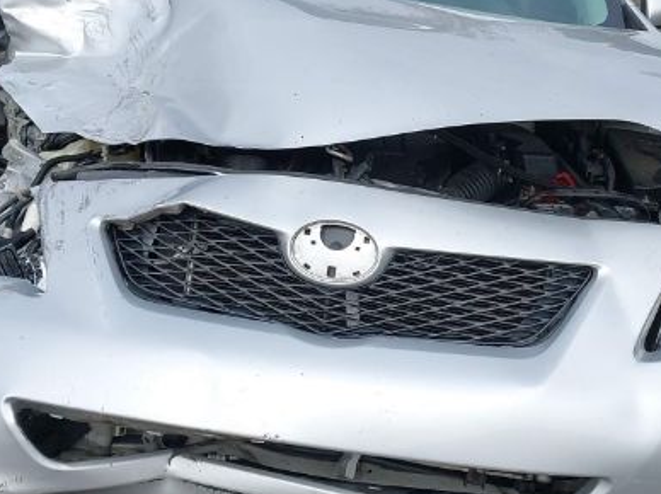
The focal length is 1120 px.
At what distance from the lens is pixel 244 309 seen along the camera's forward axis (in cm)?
217

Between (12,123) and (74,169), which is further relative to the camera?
(12,123)

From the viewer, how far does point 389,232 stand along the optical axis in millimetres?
2131

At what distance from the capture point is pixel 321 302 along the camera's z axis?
2.13m

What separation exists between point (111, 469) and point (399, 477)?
53 cm

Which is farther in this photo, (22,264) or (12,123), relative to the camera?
(12,123)

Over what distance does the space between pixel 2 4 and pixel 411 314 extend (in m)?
1.46

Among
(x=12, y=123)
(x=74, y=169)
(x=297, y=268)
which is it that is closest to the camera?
(x=297, y=268)

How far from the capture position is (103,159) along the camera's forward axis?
258 cm

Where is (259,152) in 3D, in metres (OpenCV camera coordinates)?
(-0.16, -0.21, 2.52)

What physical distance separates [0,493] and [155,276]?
1.63 ft

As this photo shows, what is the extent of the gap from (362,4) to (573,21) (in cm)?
78

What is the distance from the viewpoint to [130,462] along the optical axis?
2.09 metres

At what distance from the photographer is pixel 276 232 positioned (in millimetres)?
2152

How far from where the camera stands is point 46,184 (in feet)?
8.04

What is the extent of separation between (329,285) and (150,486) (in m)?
0.50

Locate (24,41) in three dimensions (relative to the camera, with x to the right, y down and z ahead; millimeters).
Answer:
(-770, -518, 2841)

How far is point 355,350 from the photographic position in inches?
80.5

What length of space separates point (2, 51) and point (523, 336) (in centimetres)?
167

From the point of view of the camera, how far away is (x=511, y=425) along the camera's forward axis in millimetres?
1962

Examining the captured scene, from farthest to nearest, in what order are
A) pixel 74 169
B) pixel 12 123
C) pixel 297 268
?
pixel 12 123 → pixel 74 169 → pixel 297 268

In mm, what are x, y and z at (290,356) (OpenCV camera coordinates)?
(-71, 196, 2022)
